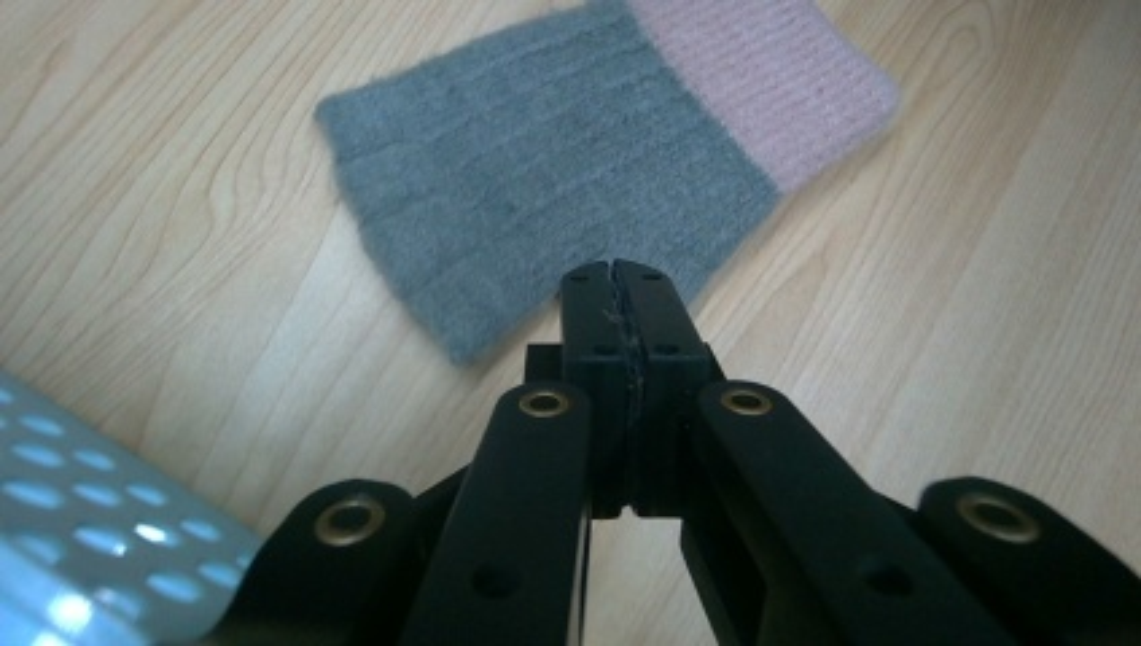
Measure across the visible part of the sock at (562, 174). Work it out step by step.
True span ≈ 16.6 cm
Endpoints: (364, 241), (877, 70)
Span in pixels = √((877 - 364)² + (241 - 70)²) = 541 px
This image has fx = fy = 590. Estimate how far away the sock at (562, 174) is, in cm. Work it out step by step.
Distance from the camera = focal length × true span / span in pixels = 590 × 16.6 / 541 = 18.1 cm
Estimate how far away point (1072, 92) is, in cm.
19.7
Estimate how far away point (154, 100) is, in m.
0.179
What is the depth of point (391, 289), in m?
0.167
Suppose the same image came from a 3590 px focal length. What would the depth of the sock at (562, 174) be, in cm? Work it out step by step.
Distance from the camera = focal length × true span / span in pixels = 3590 × 16.6 / 541 = 110.2 cm
